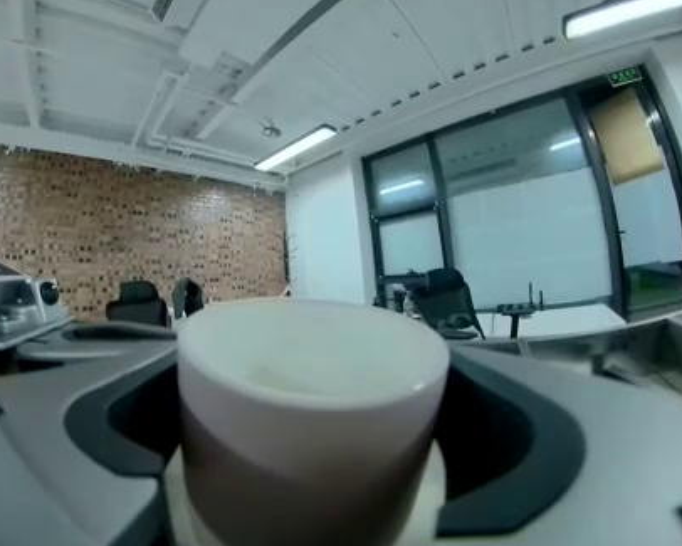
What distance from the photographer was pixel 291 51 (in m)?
1.382

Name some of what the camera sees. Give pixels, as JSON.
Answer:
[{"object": "brick wall", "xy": [61, 234]}]

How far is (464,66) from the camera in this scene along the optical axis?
1.884m

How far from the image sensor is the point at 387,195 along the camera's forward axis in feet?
10.498

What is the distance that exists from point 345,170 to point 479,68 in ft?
6.624

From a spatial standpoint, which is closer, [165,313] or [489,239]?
[165,313]

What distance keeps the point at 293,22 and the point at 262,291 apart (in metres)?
3.438

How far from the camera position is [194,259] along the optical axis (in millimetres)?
3036

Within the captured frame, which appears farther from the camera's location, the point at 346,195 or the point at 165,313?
the point at 346,195

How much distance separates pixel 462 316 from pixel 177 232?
3.262 metres

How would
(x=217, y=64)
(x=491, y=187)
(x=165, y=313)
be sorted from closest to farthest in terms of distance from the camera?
(x=217, y=64), (x=165, y=313), (x=491, y=187)

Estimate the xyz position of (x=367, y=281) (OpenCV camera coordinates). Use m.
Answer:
(0.324, 0.107, 3.203)

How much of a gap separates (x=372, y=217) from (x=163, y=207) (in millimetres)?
2726

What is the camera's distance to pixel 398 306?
10.101ft

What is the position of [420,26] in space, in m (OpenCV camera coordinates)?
(0.699, -1.892, 1.402)

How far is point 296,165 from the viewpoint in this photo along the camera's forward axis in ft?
12.140

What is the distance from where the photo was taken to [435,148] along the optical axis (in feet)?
9.015

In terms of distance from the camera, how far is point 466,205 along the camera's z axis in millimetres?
2638
